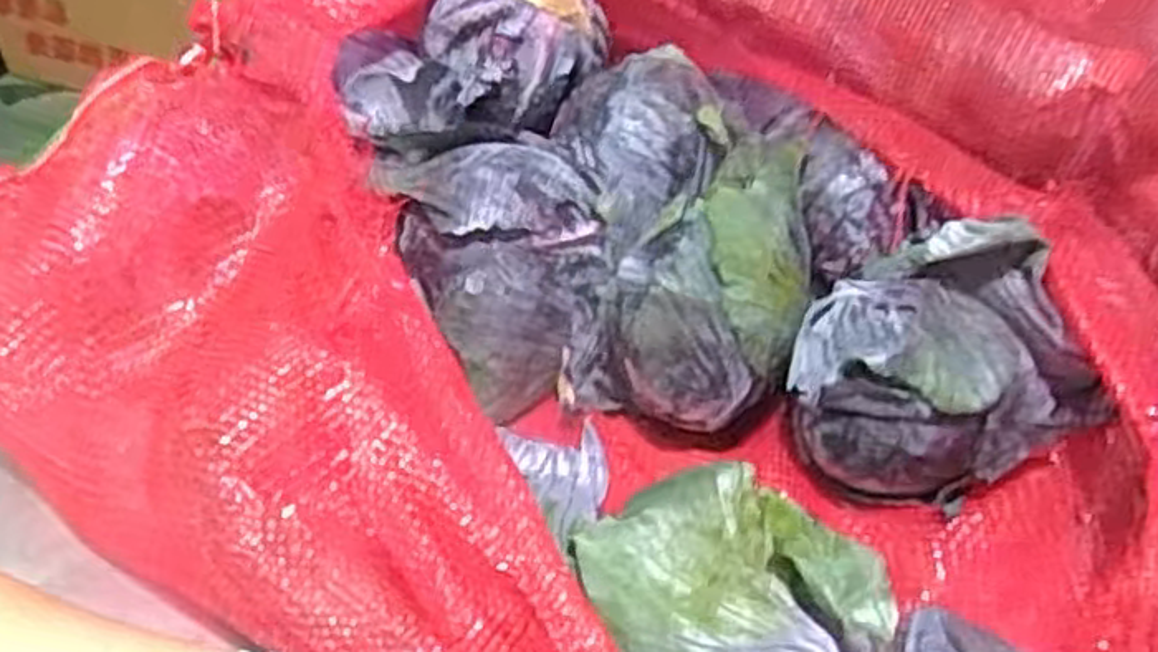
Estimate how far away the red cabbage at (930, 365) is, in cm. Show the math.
Edge pixels: (796, 452), (1056, 307)
True span ~ 16.7 cm
Span in the image = sqrt((1056 - 796)**2 + (452 - 307)**2) = 298 px
Focal length ~ 1120 px
Depth = focal length * true span / span in the image = 1120 * 16.7 / 298 = 62.8 cm
